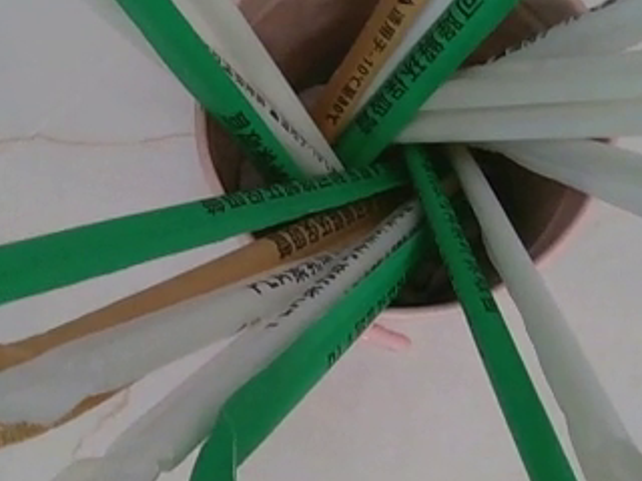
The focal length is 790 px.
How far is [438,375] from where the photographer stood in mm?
288

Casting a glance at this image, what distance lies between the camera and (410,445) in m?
0.285

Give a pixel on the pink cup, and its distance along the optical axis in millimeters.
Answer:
(291, 7), 208 millimeters

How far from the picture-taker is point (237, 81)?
0.178m

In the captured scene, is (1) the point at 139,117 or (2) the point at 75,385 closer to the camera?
(2) the point at 75,385

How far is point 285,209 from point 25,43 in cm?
17.2

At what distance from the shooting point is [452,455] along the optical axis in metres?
0.285

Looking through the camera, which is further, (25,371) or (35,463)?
(35,463)

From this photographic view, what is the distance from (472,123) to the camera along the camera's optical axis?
0.200 m

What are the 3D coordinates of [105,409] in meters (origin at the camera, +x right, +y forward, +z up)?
(-0.079, 0.281, -0.062)

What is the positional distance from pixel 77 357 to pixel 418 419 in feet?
0.652

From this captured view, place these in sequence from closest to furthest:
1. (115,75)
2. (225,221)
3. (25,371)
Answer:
(25,371)
(225,221)
(115,75)

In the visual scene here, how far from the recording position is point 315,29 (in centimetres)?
22.7

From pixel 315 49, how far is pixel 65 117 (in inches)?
4.32

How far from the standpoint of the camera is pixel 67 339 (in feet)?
0.356

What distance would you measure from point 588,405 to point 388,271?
6.4cm

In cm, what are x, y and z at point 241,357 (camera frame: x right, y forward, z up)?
(-1.2, 12.1, -1.8)

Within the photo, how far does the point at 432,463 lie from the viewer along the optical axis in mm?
284
